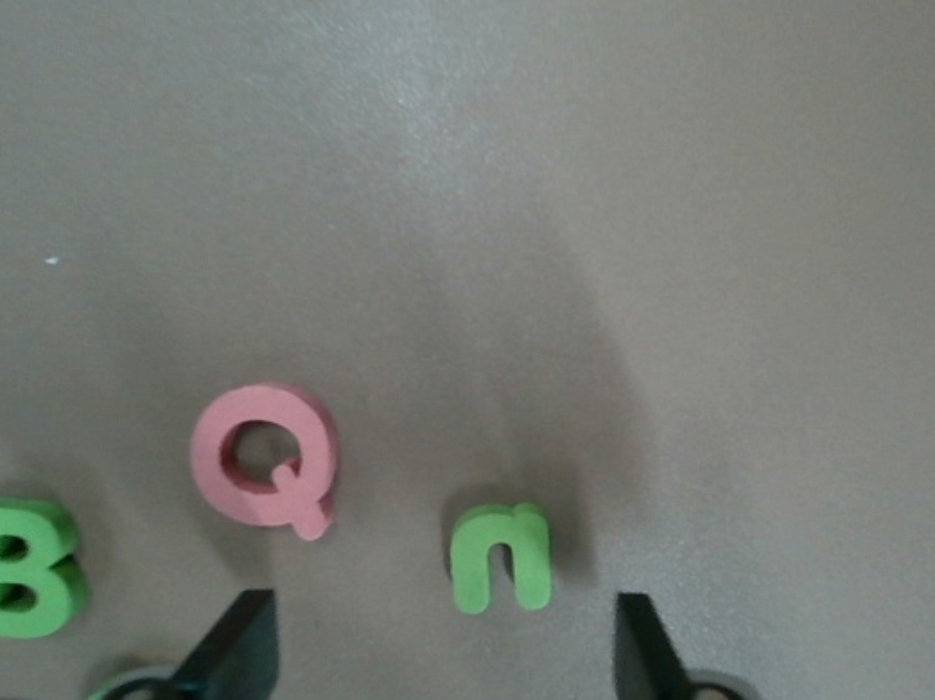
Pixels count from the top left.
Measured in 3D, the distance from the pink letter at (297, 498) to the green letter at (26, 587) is 74 millimetres.
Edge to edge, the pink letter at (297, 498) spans 33 millimetres.
